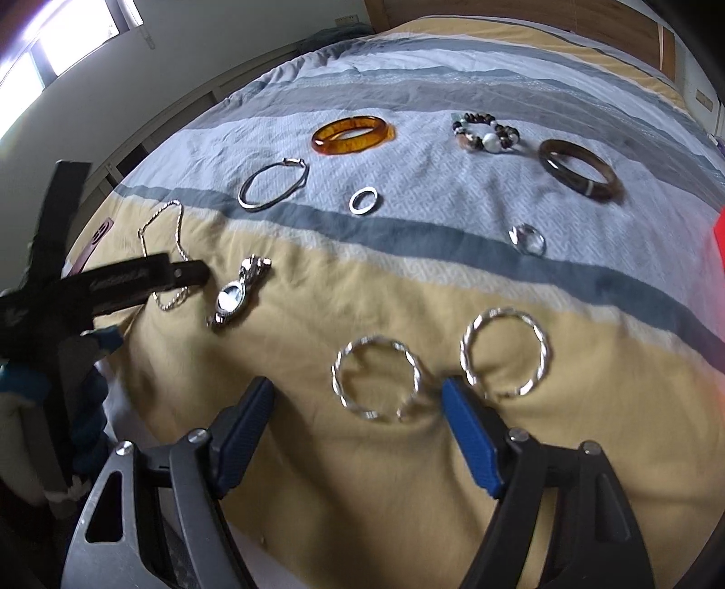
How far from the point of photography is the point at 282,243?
17.3 cm

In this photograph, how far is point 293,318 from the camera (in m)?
0.139

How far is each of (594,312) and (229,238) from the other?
238 mm

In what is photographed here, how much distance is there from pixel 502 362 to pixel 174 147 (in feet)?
2.010

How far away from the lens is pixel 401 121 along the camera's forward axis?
234 mm

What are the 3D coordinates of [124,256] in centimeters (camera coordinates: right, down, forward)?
(-26.8, -5.6, 23.1)

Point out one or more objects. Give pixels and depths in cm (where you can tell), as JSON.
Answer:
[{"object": "twisted silver hoop", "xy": [375, 383]}, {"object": "wooden headboard", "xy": [589, 17]}, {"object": "small ring", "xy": [364, 200]}, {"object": "watch", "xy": [238, 292], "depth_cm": 15.9}, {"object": "clear ring", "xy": [528, 239]}, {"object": "dark brown bangle", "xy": [579, 174]}]

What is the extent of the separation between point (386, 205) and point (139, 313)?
214 millimetres

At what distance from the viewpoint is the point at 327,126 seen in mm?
248

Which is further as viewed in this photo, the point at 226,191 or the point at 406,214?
the point at 226,191

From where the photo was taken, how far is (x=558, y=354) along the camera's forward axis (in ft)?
0.309

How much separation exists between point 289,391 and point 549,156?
0.238m

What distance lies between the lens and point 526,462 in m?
0.057

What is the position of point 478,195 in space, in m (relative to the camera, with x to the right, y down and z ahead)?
(0.075, -0.068, 0.153)

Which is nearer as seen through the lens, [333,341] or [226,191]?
[333,341]

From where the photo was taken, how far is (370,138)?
0.214m

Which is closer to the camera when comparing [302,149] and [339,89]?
[302,149]

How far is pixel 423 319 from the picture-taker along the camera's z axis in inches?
4.83
